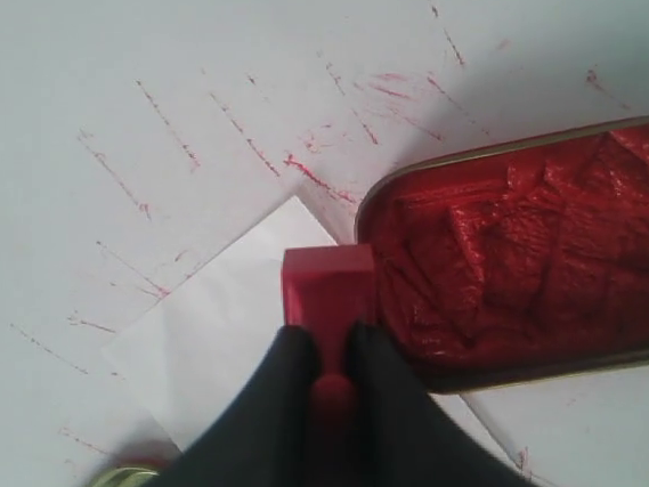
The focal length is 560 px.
Report the point-to-point distance between the spot at pixel (419, 367) and the spot at pixel (605, 330).
1: 6.8 centimeters
2: 12.1 centimeters
Answer: 1
Report the point-to-point distance between the spot at pixel (314, 180) and the spot at pixel (202, 62).
1: 10.5 centimeters
2: 6.2 centimeters
3: 2.2 centimeters
4: 3.7 centimeters
Answer: 2
Report the point-to-point distance between the spot at pixel (64, 352) and the spot at pixel (621, 40).
1: 24.6 centimeters
2: 41.3 centimeters
Answer: 1
Where along the depth axis is the spot at pixel (349, 83), counting from the camera?
1: 20.5 centimeters
2: 41.3 centimeters
3: 29.1 centimeters
4: 14.5 centimeters
Answer: 1
What's the range from the camera to the spot at pixel (621, 40)?
1: 9.2 centimeters
2: 19.5 centimeters
Answer: 2
What distance is the spot at pixel (314, 180) from the camera at?
1: 30.4 centimeters
2: 21.4 centimeters
Answer: 2
